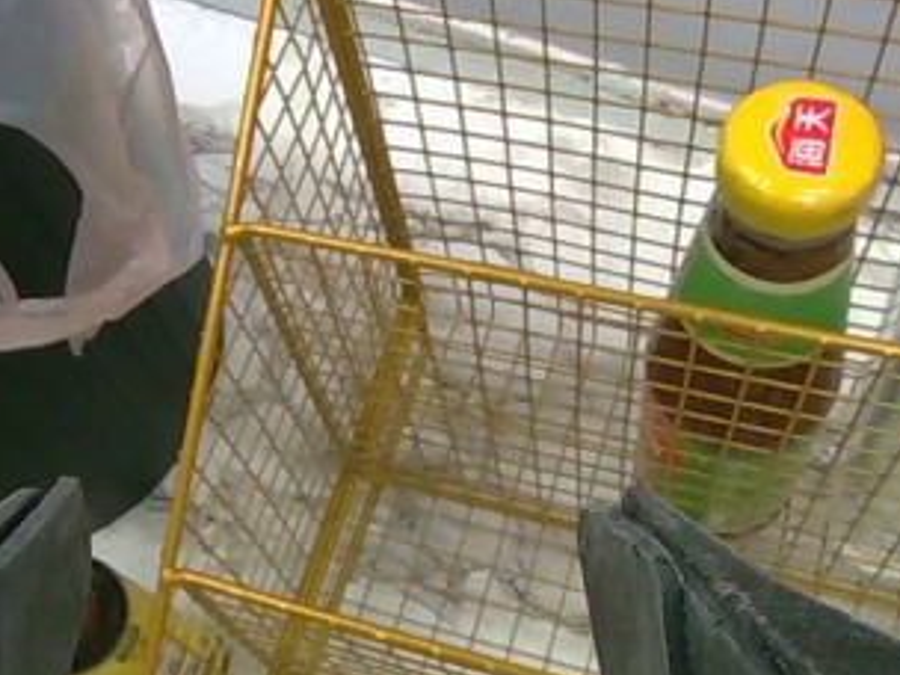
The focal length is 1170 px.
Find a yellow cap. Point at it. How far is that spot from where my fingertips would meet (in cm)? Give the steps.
Where the fingertips would meet: pixel (339, 516), depth ≈ 14.9 cm
Yellow cap: pixel (800, 149), depth ≈ 23.4 cm
Forward = object depth − fingertip depth = 23.4 − 14.9 = 8.5 cm
Right of the fingertips ≈ 9.0 cm
Down from the fingertips ≈ -6.3 cm
Straight-line distance = √(forward² + right² + down²) = √(8.5² + 9.0² + (-6.3)²) = 13.9 cm
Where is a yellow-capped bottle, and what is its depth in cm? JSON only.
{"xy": [735, 401], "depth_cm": 29.3}
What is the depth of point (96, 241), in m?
0.319
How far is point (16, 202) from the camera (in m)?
0.286
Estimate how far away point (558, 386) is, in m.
0.469
